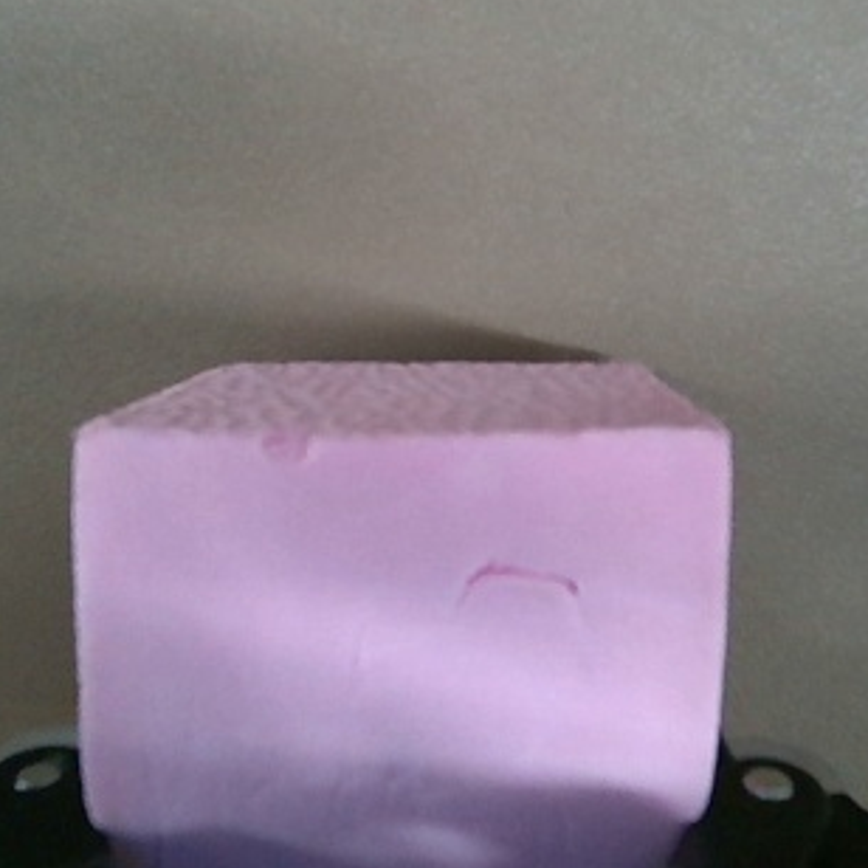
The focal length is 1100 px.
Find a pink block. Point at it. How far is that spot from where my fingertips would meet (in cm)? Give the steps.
Where the fingertips would meet: pixel (427, 707), depth ≈ 16.4 cm
Pink block: pixel (404, 607), depth ≈ 9.7 cm
Ahead = object depth - fingertip depth = 9.7 - 16.4 = -6.7 cm
Right of the fingertips ≈ 0.2 cm
Down from the fingertips ≈ -3.4 cm
Distance = √(ahead² + right² + down²) = √((-6.7)² + 0.2² + (-3.4)²) = 7.5 cm
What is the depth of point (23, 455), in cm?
15.9
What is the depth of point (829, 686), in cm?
17.2
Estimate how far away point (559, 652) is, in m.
0.10
